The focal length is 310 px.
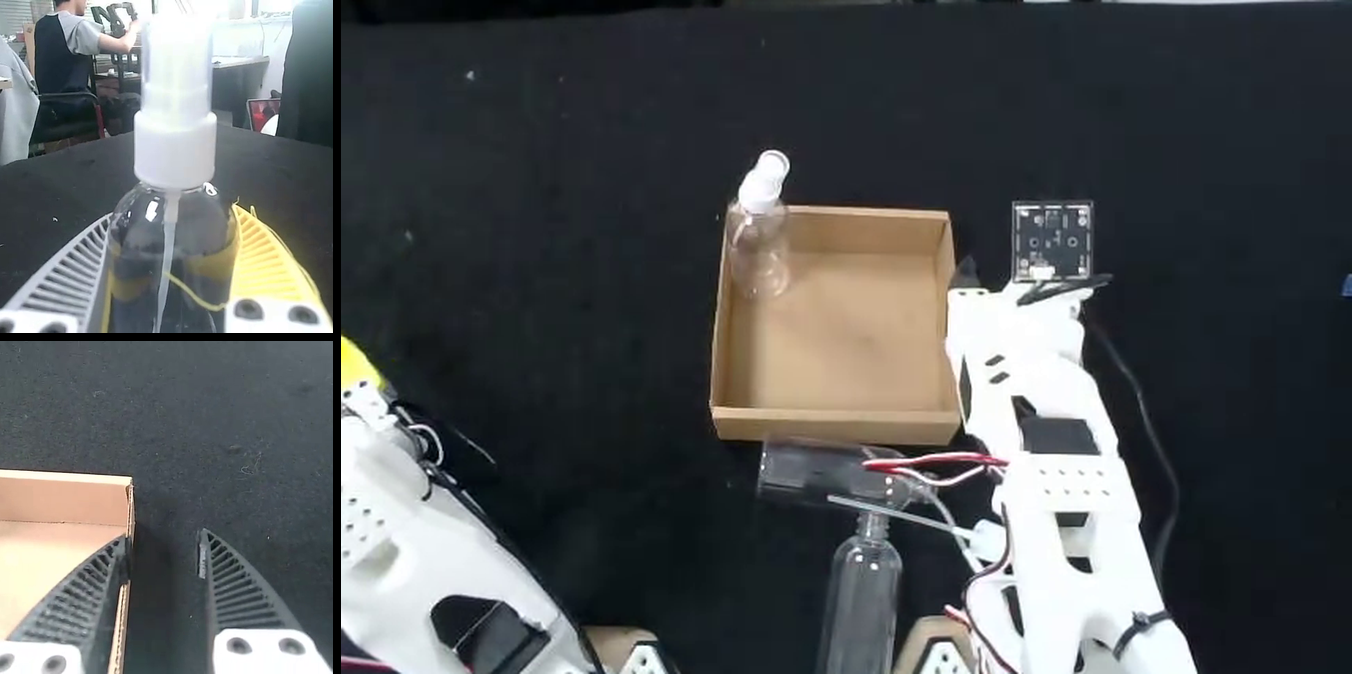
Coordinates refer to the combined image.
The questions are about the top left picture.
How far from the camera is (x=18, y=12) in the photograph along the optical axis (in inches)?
92.32

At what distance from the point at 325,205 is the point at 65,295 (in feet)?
0.818

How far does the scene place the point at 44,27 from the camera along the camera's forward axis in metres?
1.551

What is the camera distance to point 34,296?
0.268 feet

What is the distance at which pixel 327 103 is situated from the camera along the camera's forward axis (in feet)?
1.780

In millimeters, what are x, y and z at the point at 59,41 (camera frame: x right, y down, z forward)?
(-526, -615, 1548)

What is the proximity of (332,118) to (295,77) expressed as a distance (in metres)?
0.100

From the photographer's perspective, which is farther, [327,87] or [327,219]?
[327,87]

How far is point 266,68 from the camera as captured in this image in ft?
7.033

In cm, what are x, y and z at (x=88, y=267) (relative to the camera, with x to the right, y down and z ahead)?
(-2.3, 3.0, 9.4)

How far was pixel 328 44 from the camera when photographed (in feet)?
1.688

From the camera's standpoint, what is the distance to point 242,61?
2013 mm

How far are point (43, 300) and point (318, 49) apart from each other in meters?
0.578

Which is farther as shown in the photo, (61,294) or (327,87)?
(327,87)

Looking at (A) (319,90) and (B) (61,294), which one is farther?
(A) (319,90)

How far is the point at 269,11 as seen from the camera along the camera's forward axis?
84.93 inches

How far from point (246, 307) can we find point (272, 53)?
7.402 ft
